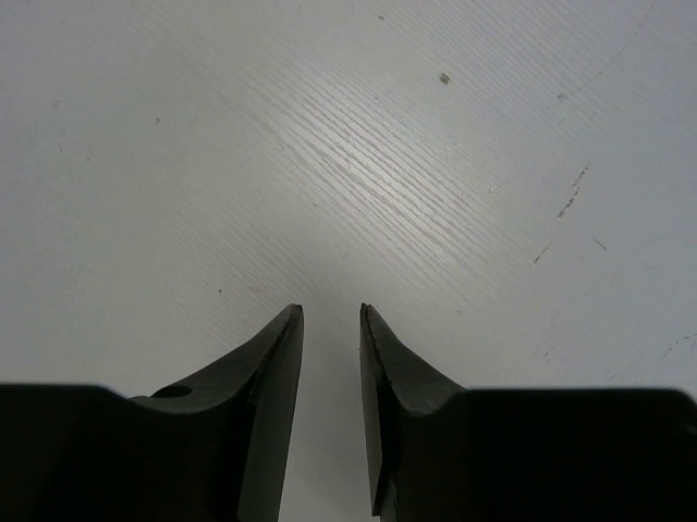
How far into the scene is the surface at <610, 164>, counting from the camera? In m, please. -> about 0.266 meters
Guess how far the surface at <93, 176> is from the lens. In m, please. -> about 0.281 meters
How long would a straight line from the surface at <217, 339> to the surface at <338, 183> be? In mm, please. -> about 130 millimeters
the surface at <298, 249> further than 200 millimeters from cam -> yep
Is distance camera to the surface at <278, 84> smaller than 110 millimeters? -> nope
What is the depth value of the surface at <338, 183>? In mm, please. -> about 274 millimeters
